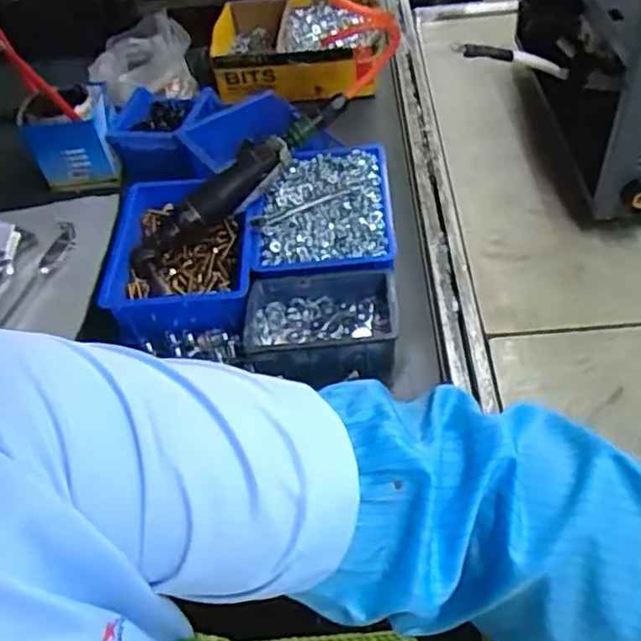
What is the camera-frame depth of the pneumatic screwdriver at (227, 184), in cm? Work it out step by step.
Opposite edges: (339, 95), (151, 294)
Real span across the line of sight ≈ 30.1 cm
Apparent span = √((339 - 151)² + (294 - 95)²) = 274 px
Focal length ≈ 660 px
Distance = focal length × real span / apparent span = 660 × 30.1 / 274 = 72.5 cm
